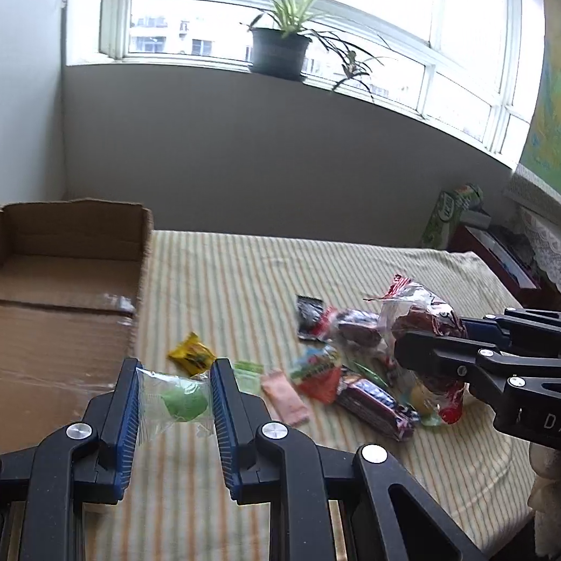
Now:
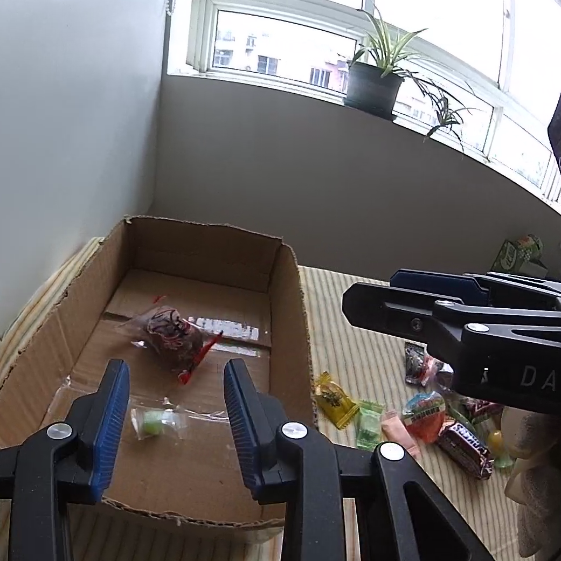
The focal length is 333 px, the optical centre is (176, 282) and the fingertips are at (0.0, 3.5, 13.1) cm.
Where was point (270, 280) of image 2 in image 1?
[140, 248]
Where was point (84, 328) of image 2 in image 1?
out of view
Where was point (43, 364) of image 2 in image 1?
out of view
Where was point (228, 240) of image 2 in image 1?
[93, 214]
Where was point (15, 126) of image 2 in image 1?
out of view
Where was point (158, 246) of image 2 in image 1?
[31, 229]
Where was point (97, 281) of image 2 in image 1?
out of view
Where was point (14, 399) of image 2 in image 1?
out of view
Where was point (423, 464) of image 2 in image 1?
[318, 427]
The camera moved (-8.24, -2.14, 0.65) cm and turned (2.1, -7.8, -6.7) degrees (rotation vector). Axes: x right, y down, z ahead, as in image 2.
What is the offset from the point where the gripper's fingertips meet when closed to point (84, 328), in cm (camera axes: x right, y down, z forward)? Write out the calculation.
Same point in image 1: out of view, so can't triangulate
Depth ~ 25.9 cm
Right of the camera ~ -7.4 cm
Down from the camera ~ 3.7 cm
Offset = (right, down, depth) - fingertips = (-7.4, 3.7, 25.9) - (0.0, 3.5, 13.1) = (-7.4, 0.2, 12.8) cm
Is that point where the fingertips would close? no
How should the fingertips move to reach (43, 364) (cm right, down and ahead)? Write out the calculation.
Same point in image 1: out of view, so can't triangulate
Depth ~ 20.0 cm
Right of the camera ~ -8.7 cm
Down from the camera ~ 5.3 cm
Offset = (right, down, depth) - fingertips = (-8.7, 5.3, 20.0) - (0.0, 3.5, 13.1) = (-8.7, 1.8, 6.9) cm
Is that point where the fingertips would close? no
